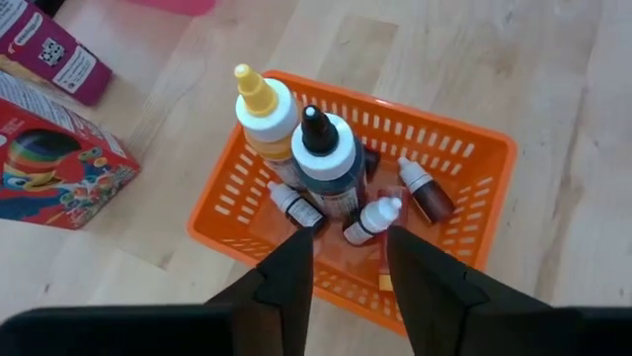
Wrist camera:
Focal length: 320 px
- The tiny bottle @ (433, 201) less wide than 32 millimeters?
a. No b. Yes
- b. Yes
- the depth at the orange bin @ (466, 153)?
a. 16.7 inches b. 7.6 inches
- b. 7.6 inches
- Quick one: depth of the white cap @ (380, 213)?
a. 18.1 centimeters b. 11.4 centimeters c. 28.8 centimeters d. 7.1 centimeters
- a. 18.1 centimeters
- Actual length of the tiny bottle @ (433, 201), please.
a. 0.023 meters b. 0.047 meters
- b. 0.047 meters
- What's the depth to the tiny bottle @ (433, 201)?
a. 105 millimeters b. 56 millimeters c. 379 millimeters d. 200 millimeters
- d. 200 millimeters
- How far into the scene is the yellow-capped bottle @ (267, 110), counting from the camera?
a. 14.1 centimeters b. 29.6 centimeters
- a. 14.1 centimeters
